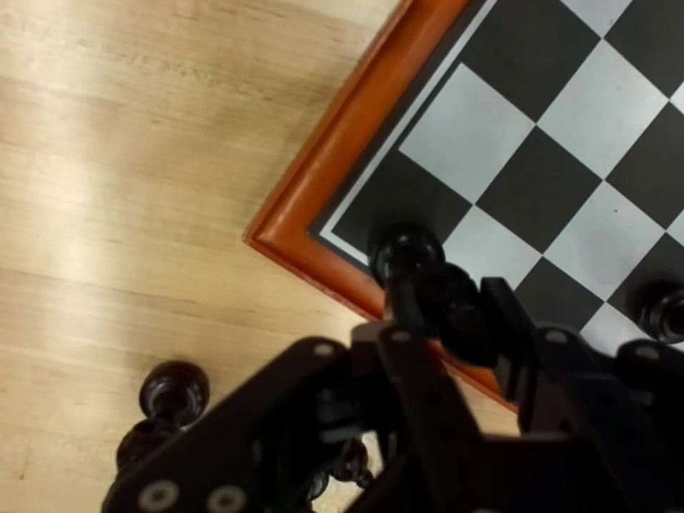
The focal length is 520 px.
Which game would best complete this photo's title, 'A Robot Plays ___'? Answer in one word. Chess
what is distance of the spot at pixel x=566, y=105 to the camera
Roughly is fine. Roughly 21 centimetres.
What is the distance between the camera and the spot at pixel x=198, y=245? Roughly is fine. Roughly 23 centimetres.
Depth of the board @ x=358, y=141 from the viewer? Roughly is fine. Roughly 21 centimetres.
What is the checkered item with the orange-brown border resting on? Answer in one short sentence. It is resting on a light wooden surface.
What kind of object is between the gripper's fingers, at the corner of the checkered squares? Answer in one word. Piece
